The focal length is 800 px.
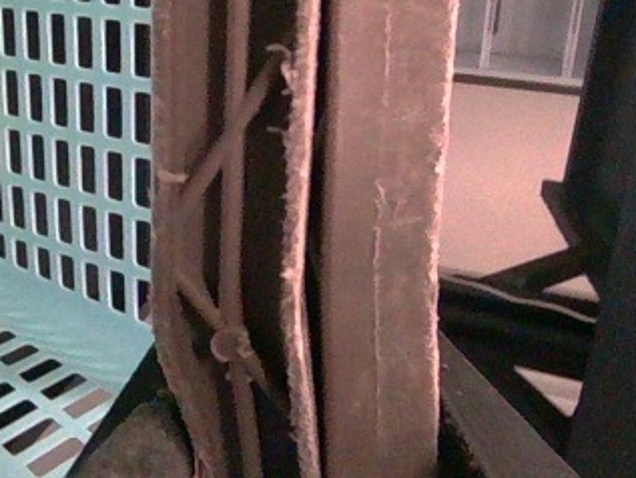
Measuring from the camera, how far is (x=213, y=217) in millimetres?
79

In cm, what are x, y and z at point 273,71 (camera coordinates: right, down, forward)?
(-0.4, -1.6, 7.6)

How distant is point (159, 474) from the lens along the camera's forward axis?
73 millimetres

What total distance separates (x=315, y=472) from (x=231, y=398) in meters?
0.011

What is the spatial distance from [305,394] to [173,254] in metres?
0.018

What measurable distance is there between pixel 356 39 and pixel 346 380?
3.2 centimetres

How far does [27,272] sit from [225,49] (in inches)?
13.54

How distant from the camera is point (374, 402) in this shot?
0.077 m

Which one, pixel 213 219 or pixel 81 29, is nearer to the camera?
pixel 213 219

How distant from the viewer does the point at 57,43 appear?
0.340 metres

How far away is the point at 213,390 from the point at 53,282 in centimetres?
32.3

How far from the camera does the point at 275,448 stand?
0.083 meters

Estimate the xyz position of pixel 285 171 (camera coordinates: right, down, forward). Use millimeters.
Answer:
(-3, -6, 76)

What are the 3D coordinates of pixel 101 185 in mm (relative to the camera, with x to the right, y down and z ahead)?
(-97, -24, 350)

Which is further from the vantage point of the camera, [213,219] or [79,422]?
[79,422]

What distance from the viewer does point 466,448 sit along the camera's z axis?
0.075m

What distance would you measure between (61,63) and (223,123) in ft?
0.963

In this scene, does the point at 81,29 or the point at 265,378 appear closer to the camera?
the point at 265,378

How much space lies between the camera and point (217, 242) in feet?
0.260

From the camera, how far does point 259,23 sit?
0.076 m

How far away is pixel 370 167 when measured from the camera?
0.075m
